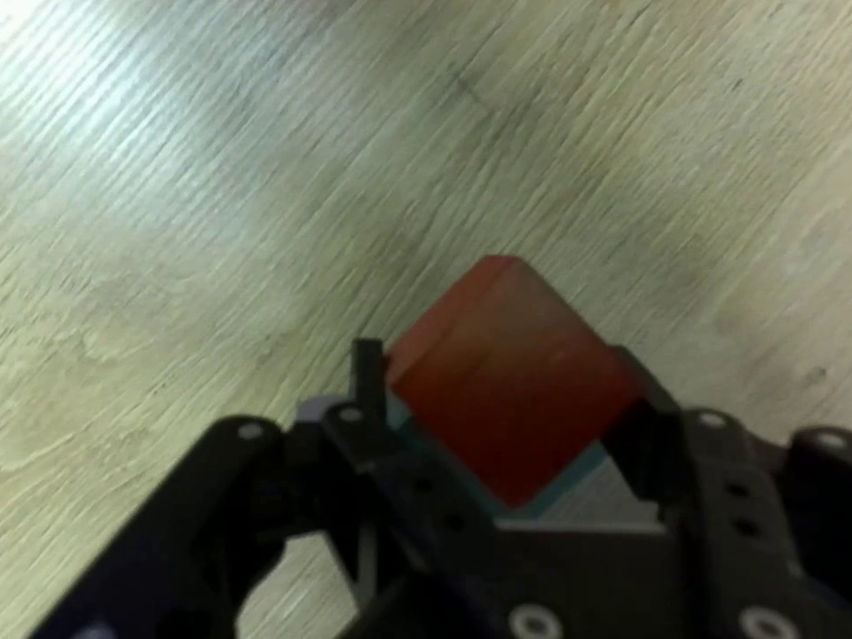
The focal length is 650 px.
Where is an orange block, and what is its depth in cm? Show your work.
Position in the image: (516, 387)
Edge pixels: (434, 305), (579, 453)
Size in the image = √((579 − 434)² + (453 − 305)²) = 207 px
True size ≈ 4.6 cm
Depth = focal length × true size ÷ size in the image = 650 × 4.6 ÷ 207 = 14.4 cm
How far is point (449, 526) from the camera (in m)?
0.088
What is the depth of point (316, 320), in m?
0.226
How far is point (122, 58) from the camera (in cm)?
20.8
